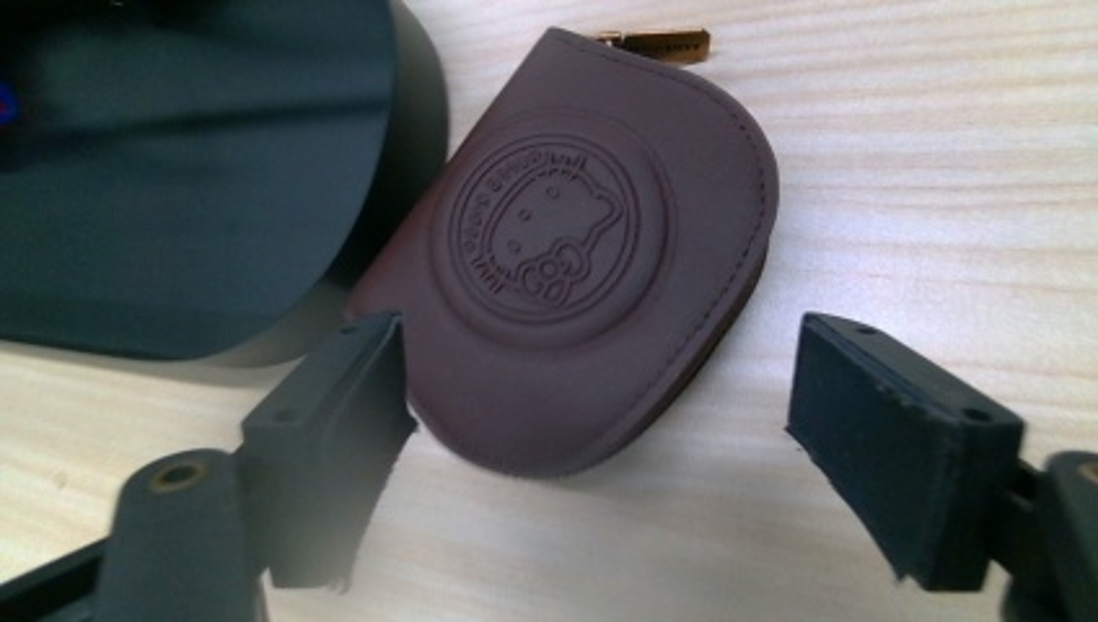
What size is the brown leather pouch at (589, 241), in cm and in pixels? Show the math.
Physical size ≈ 10.5 cm
Endpoints: (443, 439), (707, 84)
Size in pixels = √((707 - 443)² + (439 - 84)²) = 442 px
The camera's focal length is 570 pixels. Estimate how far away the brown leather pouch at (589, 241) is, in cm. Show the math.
Distance from the camera = focal length · physical size / size in pixels = 570 · 10.5 / 442 = 13.5 cm
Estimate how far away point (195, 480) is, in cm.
6.1
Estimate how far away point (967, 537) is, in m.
0.067
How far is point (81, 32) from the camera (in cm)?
25.1
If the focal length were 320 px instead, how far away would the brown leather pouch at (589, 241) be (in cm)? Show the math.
Distance from the camera = focal length · physical size / size in pixels = 320 · 10.5 / 442 = 7.6 cm
